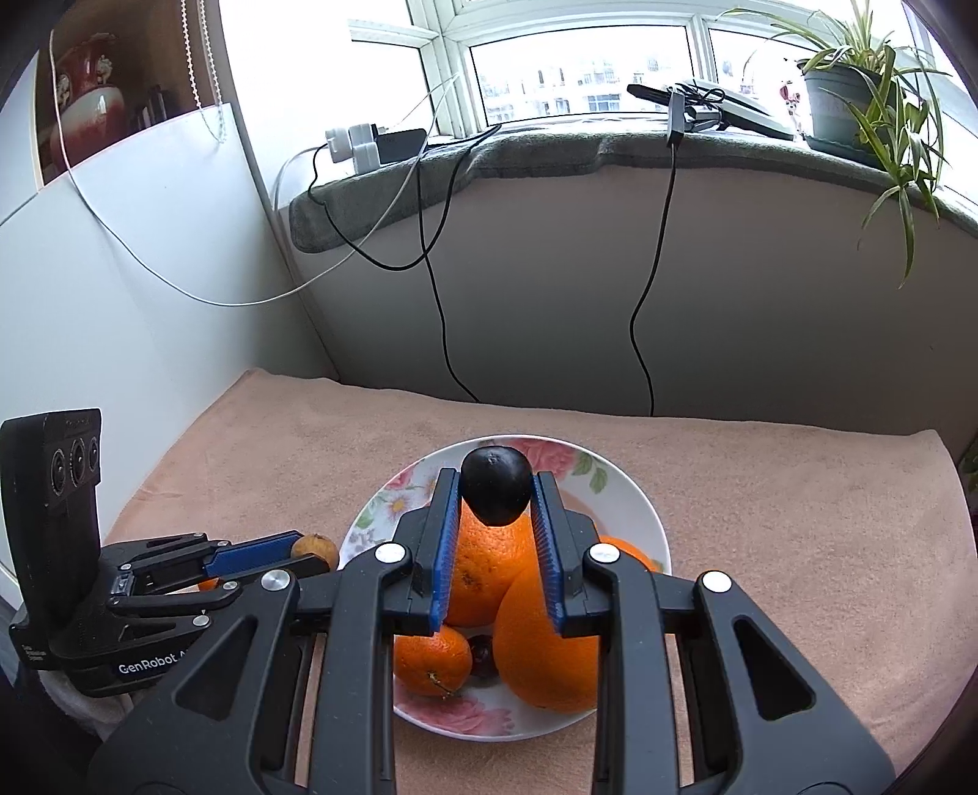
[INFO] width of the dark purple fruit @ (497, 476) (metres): 0.022
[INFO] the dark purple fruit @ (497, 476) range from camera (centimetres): 11.0
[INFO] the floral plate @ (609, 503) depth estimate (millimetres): 196
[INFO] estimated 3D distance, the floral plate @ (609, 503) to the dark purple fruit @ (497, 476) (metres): 0.114
